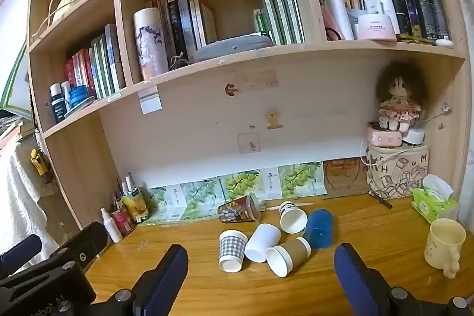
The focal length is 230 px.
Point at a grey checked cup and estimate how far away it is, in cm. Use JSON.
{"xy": [232, 249], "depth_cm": 50.5}
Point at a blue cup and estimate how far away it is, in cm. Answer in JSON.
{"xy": [318, 227], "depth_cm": 51.5}
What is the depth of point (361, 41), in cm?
33.6
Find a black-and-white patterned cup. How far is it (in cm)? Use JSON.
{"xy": [293, 217], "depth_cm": 60.2}
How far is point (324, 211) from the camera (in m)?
0.578
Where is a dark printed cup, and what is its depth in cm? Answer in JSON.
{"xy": [239, 209], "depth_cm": 65.1}
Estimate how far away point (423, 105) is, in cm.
54.1
